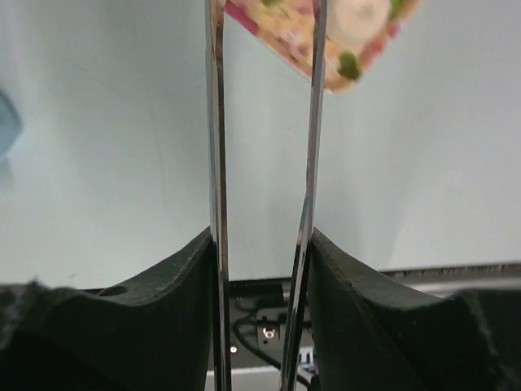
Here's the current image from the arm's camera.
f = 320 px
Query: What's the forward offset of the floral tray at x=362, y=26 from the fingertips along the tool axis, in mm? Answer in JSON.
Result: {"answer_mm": 175}
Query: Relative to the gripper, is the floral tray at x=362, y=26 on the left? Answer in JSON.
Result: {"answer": false}
